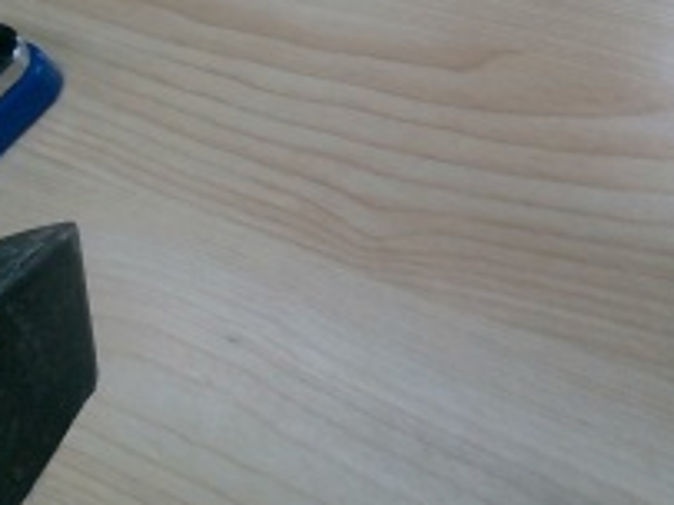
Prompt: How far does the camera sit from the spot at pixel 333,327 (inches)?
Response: 6.3

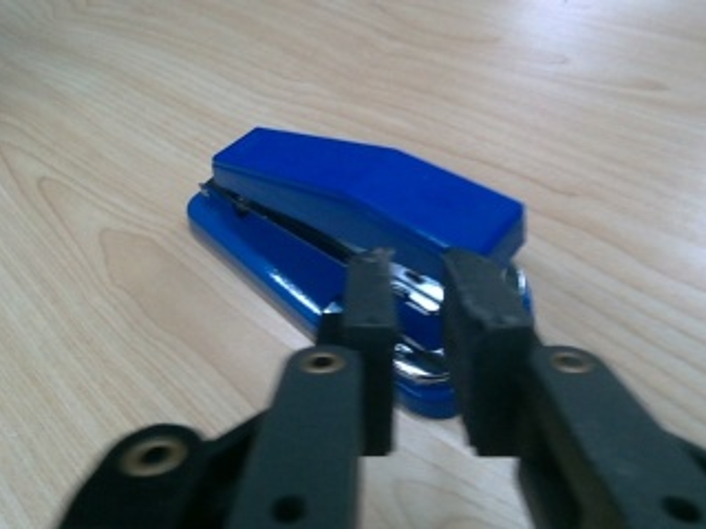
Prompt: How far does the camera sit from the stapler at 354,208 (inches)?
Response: 4.4

